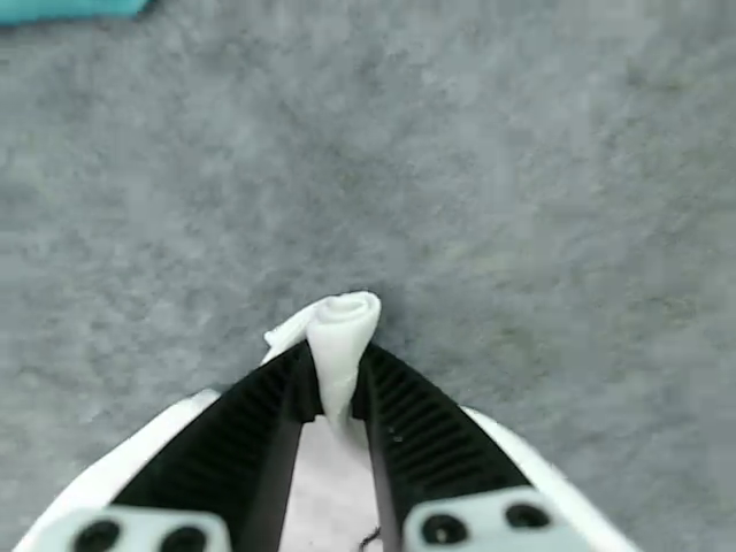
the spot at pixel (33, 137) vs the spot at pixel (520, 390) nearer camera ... The spot at pixel (33, 137)
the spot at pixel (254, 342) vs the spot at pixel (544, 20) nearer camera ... The spot at pixel (544, 20)
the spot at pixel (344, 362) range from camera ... 11.3 cm
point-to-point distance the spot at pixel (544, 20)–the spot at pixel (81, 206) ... 8.5 cm
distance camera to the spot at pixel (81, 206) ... 9.8 cm
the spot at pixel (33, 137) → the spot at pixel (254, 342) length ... 5.6 cm
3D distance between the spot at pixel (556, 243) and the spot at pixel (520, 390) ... 3.7 cm
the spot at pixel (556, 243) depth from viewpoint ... 9.5 cm
